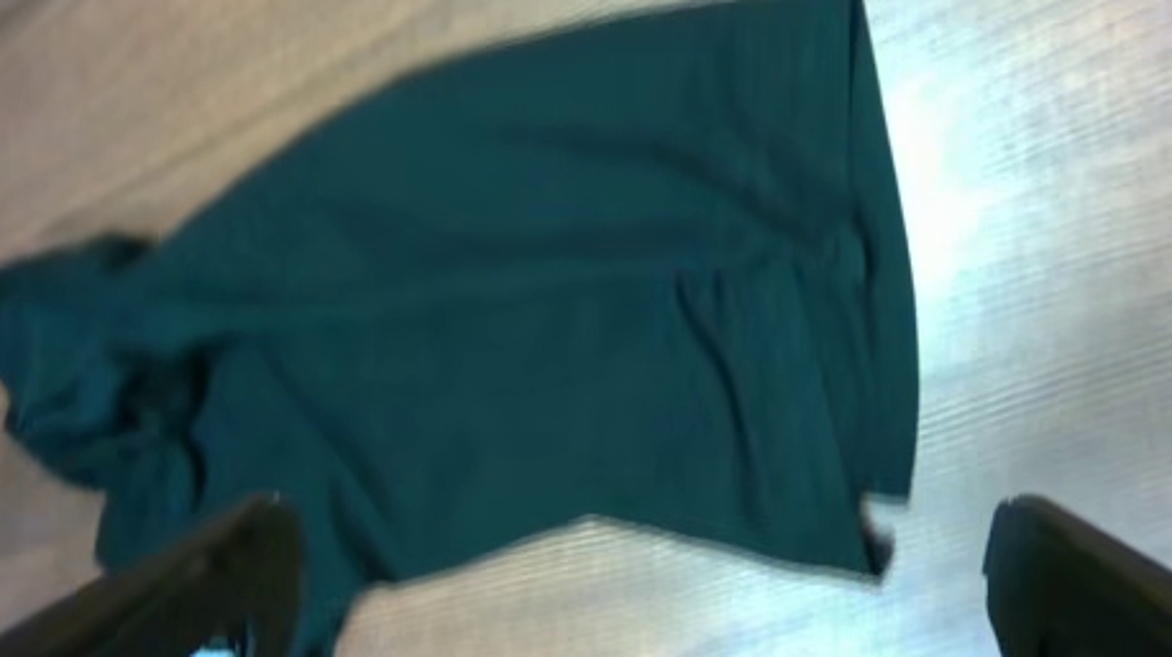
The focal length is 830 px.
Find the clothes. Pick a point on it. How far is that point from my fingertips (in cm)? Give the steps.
Where the fingertips would meet: pixel (640, 538), depth ≈ 9.5 cm
Clothes: pixel (523, 277), depth ≈ 45.4 cm
Ahead = object depth - fingertip depth = 45.4 - 9.5 = 35.9 cm
Right of the fingertips ≈ -6.5 cm
Down from the fingertips ≈ -1.1 cm
Straight-line distance = √(ahead² + right² + down²) = √(35.9² + (-6.5)² + (-1.1)²) = 36.5 cm
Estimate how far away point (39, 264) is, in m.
0.507
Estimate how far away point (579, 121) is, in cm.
45.0
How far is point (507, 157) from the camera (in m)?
0.461
